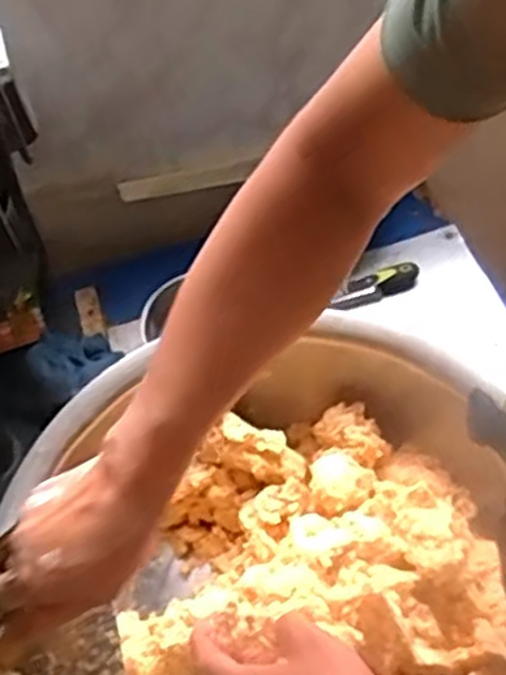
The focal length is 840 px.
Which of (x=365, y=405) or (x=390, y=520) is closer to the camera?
(x=390, y=520)

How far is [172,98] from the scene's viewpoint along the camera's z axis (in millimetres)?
1122

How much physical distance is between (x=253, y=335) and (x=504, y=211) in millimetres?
810

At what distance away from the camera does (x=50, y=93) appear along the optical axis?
3.359ft

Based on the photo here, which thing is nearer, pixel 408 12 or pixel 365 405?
pixel 408 12

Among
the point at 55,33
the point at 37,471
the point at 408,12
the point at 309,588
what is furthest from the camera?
the point at 55,33

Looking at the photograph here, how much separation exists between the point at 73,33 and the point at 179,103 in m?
0.195

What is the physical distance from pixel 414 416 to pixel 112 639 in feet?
1.155

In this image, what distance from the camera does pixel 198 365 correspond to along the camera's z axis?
19.55 inches

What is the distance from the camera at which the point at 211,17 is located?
1049 mm

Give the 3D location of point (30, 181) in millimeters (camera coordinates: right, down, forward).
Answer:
(-295, -207, 1120)

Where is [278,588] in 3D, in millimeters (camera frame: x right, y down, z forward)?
(20, 192, 639)

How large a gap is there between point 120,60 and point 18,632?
71.8 cm

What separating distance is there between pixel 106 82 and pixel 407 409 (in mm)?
571

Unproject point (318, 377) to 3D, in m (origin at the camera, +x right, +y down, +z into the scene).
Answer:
(0.064, 0.039, 0.812)

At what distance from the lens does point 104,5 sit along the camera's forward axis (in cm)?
97.5

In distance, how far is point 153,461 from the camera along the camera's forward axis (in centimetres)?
50.1

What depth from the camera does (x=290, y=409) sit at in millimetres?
810

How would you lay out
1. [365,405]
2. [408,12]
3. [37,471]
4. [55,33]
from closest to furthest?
[408,12] < [37,471] < [365,405] < [55,33]

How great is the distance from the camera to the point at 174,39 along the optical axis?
41.29 inches

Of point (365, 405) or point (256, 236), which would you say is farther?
point (365, 405)

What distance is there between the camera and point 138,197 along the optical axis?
3.918 feet

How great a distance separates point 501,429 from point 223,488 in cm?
34.4
